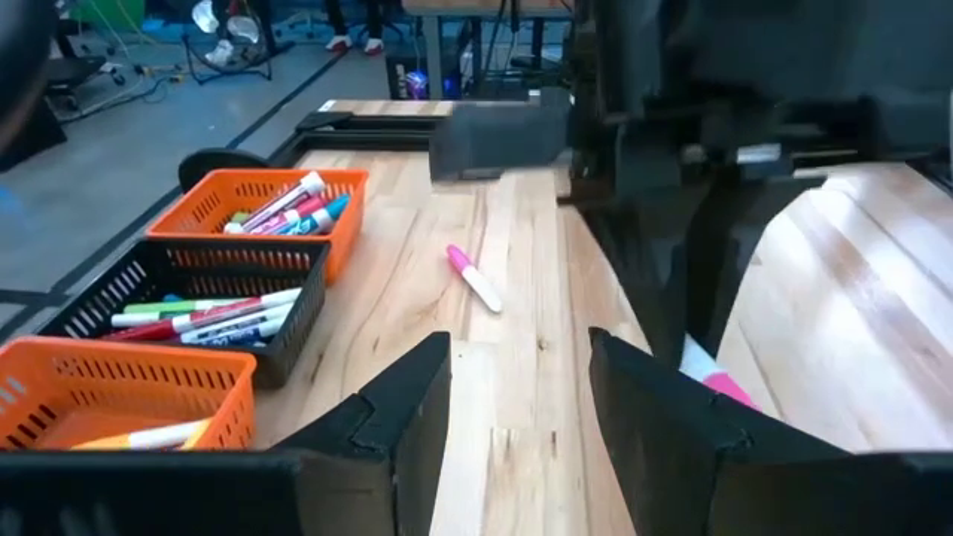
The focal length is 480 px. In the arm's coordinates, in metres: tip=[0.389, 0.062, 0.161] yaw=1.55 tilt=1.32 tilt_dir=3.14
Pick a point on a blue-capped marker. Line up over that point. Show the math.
Blue-capped marker: pixel (316, 224)
Where the gripper would land: below the picture
Gap right in the picture ≈ -0.162 m
Gap up in the picture ≈ 0.289 m
Picture right, in the arm's axes = (cos(yaw), sin(yaw)) = (cos(1.55), sin(1.55)) = (0.021, 1.000)
Picture up, in the arm's axes = (-sin(yaw), cos(yaw)) = (-1.000, 0.021)
Move = gap right × picture right + gap up × picture up = -0.162 × (0.021, 1.000) + 0.289 × (-1.000, 0.021) = (-0.292, -0.156) m
Target = tip + move = (0.389, 0.062) + (-0.292, -0.156) = (0.097, -0.094) m
Length of the move = √((-0.292)² + (-0.156)²) = 0.331 m
Lined up already (within 0.02 m)? 0.331 ≥ 0.02, so no
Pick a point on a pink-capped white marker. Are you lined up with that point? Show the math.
Pink-capped white marker: pixel (462, 262)
Where the gripper would land: below the picture
Gap right in the picture ≈ -0.037 m
Gap up in the picture ≈ 0.262 m
Picture right, in the arm's axes = (cos(yaw), sin(yaw)) = (cos(1.55), sin(1.55)) = (0.021, 1.000)
Picture up, in the arm's axes = (-sin(yaw), cos(yaw)) = (-1.000, 0.021)
Move = gap right × picture right + gap up × picture up = -0.037 × (0.021, 1.000) + 0.262 × (-1.000, 0.021) = (-0.263, -0.031) m
Target = tip + move = (0.389, 0.062) + (-0.263, -0.031) = (0.126, 0.031) m
Length of the move = √((-0.263)² + (-0.031)²) = 0.265 m
Lined up (within 0.02 m)? 0.265 ≥ 0.02, so no
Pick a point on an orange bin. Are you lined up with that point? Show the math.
Orange bin: pixel (233, 191)
Where the gripper would land: below the picture
Gap right in the picture ≈ -0.254 m
Gap up in the picture ≈ 0.342 m
Picture right, in the arm's axes = (cos(yaw), sin(yaw)) = (cos(1.55), sin(1.55)) = (0.021, 1.000)
Picture up, in the arm's axes = (-sin(yaw), cos(yaw)) = (-1.000, 0.021)
Move = gap right × picture right + gap up × picture up = -0.254 × (0.021, 1.000) + 0.342 × (-1.000, 0.021) = (-0.347, -0.247) m
Target = tip + move = (0.389, 0.062) + (-0.347, -0.247) = (0.042, -0.185) m
Length of the move = √((-0.347)² + (-0.247)²) = 0.426 m
Lined up (within 0.02 m)? 0.426 ≥ 0.02, so no
